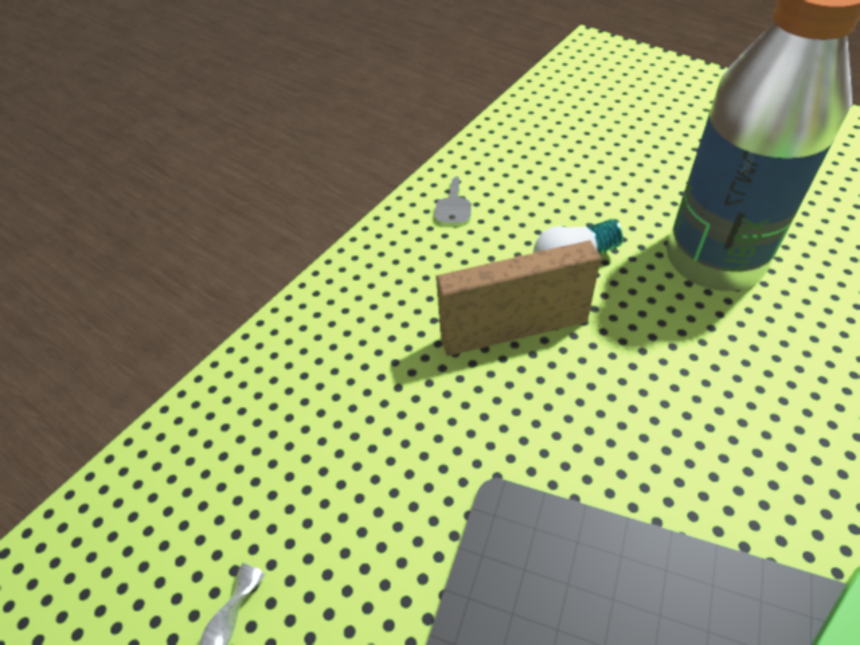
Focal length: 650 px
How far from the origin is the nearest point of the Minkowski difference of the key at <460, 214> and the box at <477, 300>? about 3.0 inches
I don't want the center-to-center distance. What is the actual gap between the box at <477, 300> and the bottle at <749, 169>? about 2.4 inches
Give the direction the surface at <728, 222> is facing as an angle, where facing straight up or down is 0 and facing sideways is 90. about 90 deg
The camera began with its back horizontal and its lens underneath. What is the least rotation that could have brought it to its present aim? about 38 deg
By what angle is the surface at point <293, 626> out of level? about 0 deg
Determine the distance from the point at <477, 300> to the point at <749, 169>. about 5.2 inches
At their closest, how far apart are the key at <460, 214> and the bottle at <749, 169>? about 4.4 inches
